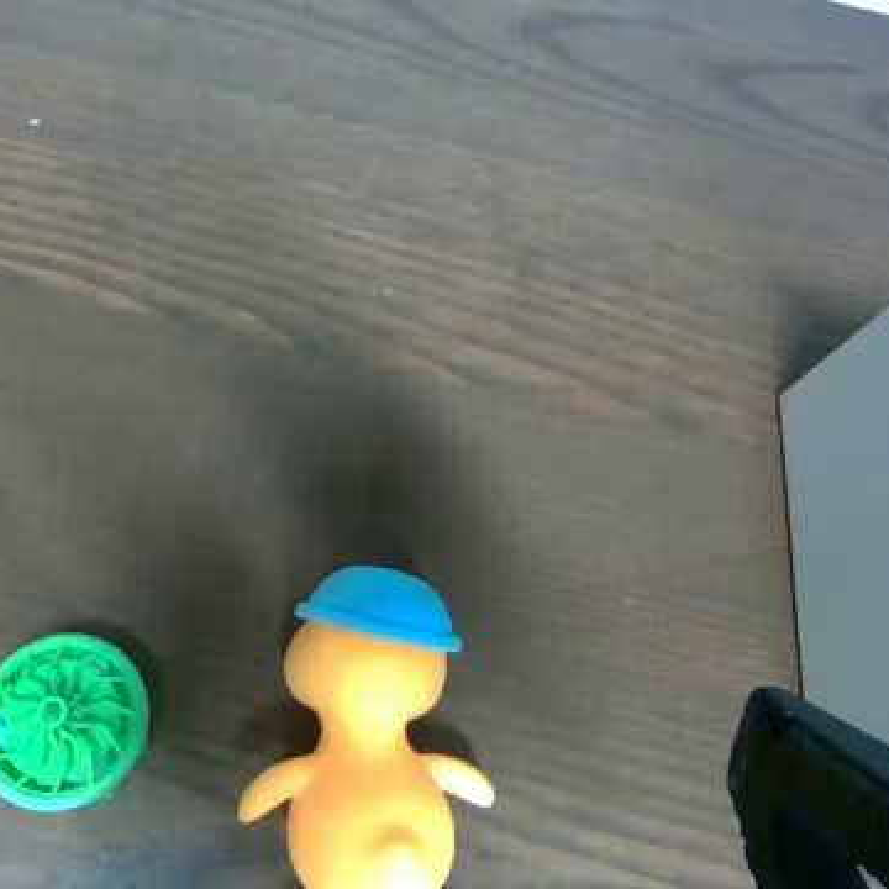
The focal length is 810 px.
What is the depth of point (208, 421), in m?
0.322
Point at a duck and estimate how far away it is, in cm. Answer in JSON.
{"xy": [364, 788], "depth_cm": 22.8}
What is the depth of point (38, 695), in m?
0.245
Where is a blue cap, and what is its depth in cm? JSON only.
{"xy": [369, 601], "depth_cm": 25.0}
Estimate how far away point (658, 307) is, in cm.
37.7
